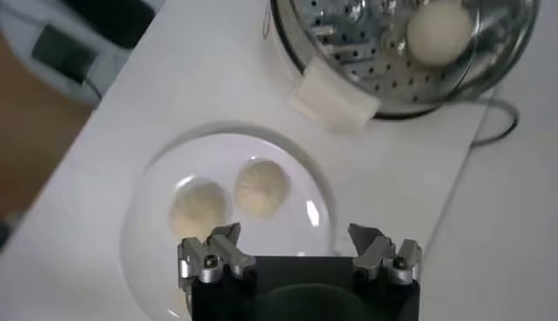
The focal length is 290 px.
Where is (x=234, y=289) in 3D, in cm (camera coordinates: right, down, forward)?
(-2.3, 6.1, 13.7)

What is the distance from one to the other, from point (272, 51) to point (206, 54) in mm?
104

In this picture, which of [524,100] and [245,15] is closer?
[245,15]

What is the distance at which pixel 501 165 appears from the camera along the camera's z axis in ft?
1.661

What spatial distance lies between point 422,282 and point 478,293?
104mm

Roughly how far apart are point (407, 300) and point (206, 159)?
0.337m

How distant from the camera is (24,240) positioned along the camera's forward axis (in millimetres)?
383

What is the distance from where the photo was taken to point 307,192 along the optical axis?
43.4 cm

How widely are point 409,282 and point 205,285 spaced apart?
0.103 metres

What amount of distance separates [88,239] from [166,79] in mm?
253

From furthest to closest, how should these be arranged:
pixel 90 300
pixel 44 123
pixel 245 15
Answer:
pixel 44 123
pixel 245 15
pixel 90 300

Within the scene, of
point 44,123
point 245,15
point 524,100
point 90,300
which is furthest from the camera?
point 44,123

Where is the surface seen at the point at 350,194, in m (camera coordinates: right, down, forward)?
(0.111, 0.052, 0.460)

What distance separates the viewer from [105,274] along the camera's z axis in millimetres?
395

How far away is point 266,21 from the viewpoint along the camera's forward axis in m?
0.458

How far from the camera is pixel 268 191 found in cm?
43.2

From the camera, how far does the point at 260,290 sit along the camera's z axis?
0.452 ft

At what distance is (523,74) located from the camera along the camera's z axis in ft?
1.744

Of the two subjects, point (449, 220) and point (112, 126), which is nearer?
point (112, 126)

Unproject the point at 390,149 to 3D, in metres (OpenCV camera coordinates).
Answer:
(0.181, -0.020, 0.478)

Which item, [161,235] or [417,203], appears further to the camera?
[417,203]

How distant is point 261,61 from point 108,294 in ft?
1.332

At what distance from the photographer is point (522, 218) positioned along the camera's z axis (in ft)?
1.655
